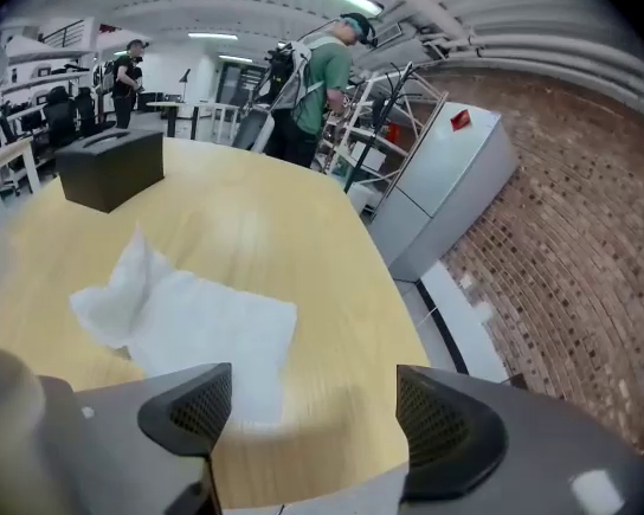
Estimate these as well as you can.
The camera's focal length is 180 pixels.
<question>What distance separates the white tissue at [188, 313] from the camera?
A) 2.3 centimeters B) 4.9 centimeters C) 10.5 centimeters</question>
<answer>C</answer>
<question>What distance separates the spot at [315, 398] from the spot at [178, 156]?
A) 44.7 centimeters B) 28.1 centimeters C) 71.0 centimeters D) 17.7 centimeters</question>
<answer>A</answer>
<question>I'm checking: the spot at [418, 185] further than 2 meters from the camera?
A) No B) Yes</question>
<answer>A</answer>
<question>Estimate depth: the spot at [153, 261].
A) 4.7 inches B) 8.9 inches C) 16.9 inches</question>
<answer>A</answer>
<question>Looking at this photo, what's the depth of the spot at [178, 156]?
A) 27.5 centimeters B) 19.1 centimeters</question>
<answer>A</answer>
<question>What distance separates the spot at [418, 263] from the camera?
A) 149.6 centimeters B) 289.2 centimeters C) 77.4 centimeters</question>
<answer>A</answer>
